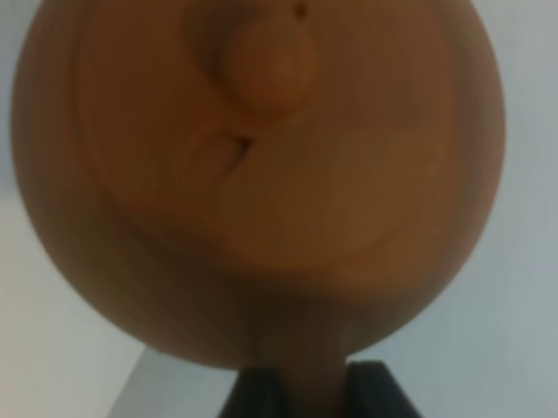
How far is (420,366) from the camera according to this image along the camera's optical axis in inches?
18.77

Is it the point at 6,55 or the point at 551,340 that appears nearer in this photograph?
the point at 6,55

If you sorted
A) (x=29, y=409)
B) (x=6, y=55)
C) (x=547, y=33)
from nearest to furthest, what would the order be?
1. (x=6, y=55)
2. (x=29, y=409)
3. (x=547, y=33)

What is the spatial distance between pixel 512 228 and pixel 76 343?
26.1cm

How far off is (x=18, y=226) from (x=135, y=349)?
163 mm

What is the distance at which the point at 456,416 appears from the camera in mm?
476

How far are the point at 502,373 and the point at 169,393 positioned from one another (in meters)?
0.204

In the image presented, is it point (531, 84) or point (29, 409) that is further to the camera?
point (531, 84)

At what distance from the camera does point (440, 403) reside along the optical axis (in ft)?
1.565

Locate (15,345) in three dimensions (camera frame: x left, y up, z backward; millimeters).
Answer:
(108, -56, -311)

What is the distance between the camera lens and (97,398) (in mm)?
408

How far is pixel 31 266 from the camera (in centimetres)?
29.3

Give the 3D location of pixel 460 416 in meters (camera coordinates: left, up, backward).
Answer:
(-0.114, -0.130, -0.476)

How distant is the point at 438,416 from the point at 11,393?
271 mm

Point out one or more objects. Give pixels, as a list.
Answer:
- teapot (260, 141)

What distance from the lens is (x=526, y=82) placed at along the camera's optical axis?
44.4cm

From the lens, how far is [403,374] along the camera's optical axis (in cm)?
48.1

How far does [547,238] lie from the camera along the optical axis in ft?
1.479
